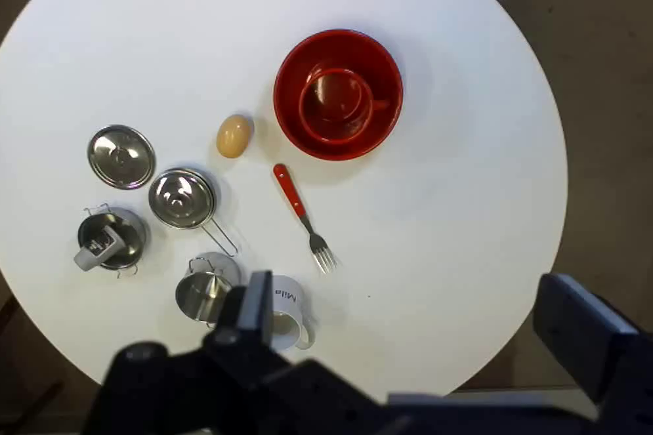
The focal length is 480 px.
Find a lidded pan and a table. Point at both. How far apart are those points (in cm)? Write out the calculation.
Lidded pan: pixel (181, 198), depth ≈ 69.6 cm
Table: pixel (430, 216), depth ≈ 73.0 cm
Gap across the image ≈ 36.9 cm
Depth gap = 73.0 − 69.6 = 3.4 cm
Straight-line distance = √(gap across the image² + depth gap²) = √(36.9² + 3.4²) = 37.1 cm
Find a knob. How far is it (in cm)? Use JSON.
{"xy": [120, 155], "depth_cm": 69.3}
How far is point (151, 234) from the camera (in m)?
0.76
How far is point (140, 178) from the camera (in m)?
0.71
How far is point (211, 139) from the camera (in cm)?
68.5
